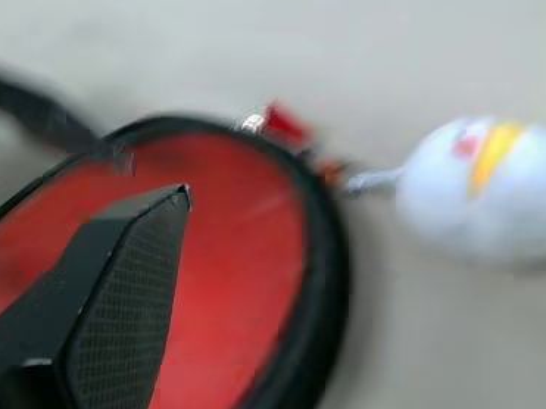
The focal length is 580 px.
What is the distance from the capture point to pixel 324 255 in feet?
0.680

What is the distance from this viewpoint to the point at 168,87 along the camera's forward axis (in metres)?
0.310

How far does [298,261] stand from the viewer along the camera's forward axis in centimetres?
21.0

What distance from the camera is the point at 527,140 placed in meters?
0.175

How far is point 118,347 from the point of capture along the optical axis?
7.6 centimetres

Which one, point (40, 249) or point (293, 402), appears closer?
point (293, 402)

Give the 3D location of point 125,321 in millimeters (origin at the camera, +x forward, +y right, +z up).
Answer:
(77, -19, -15)

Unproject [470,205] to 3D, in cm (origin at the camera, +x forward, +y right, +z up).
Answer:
(17.9, 6.2, 0.0)

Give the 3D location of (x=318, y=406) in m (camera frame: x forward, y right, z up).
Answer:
(0.188, 0.015, -0.063)

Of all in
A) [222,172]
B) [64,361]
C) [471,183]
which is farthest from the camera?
[222,172]

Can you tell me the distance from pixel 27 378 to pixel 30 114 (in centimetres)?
19.8

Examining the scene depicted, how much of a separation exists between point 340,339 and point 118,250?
13.2cm

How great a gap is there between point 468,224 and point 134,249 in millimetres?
129

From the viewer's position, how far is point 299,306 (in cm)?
19.9

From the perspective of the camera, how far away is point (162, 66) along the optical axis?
1.062 ft

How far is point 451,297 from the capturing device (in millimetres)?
190

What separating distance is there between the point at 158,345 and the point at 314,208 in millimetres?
137

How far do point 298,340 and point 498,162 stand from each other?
0.085 metres

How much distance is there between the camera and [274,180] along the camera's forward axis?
235 millimetres

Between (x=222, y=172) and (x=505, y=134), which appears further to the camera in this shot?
(x=222, y=172)

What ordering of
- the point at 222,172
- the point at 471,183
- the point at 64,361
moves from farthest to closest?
the point at 222,172
the point at 471,183
the point at 64,361

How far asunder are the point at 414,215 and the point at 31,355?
0.152 m

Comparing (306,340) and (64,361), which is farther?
(306,340)
